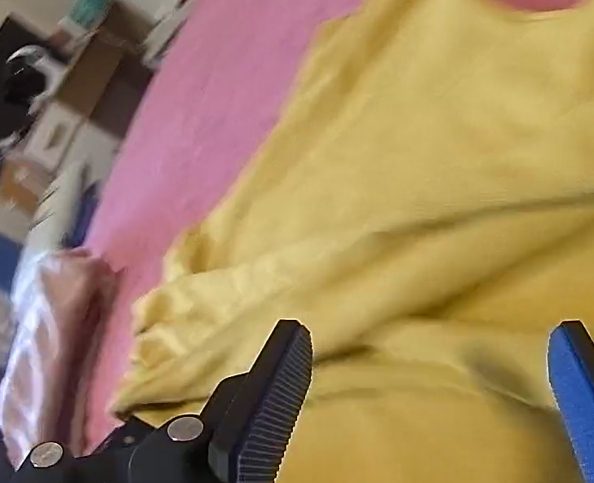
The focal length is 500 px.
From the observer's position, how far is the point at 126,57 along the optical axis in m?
2.199

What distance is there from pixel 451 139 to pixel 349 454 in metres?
0.149

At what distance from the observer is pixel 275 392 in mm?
95

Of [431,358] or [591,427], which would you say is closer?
[591,427]

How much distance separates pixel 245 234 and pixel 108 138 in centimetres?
190.4

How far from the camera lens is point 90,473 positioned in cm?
7.7

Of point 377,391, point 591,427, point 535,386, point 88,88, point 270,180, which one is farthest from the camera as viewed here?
point 88,88

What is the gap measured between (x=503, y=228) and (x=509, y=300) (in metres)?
0.026

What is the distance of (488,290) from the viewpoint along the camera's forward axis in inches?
6.77

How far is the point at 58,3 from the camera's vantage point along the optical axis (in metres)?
2.146

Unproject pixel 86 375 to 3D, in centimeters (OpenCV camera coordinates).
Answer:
(-26.5, 16.3, 56.4)

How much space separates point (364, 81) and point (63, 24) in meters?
2.289

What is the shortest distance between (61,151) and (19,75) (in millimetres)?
460

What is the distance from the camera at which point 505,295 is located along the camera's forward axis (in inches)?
6.50

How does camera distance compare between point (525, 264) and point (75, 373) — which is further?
point (75, 373)

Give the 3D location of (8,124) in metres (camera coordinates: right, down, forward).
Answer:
(-1.370, -0.479, 2.000)

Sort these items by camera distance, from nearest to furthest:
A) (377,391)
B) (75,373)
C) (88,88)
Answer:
1. (377,391)
2. (75,373)
3. (88,88)

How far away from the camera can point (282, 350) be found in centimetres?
10.3

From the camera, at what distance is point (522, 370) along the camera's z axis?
147 mm

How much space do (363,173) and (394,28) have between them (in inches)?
4.46

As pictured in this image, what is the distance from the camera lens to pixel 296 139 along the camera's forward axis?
0.338 meters

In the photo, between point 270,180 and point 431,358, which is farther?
point 270,180

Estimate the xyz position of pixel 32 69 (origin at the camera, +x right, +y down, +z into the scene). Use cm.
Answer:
(-121.2, -68.9, 189.9)
